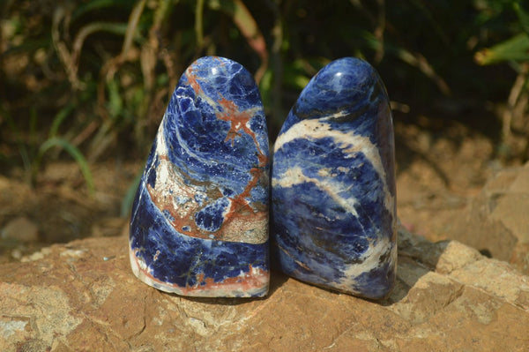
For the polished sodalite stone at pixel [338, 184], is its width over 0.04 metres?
yes

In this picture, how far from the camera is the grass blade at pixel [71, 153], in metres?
approximately 0.662 metres

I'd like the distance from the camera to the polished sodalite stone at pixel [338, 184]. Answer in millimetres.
approximately 411 millimetres

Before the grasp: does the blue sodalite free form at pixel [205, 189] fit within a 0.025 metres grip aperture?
no

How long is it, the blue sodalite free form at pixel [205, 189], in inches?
approximately 4.6 inches

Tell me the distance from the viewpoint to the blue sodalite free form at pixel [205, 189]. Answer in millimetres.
approximately 415 millimetres

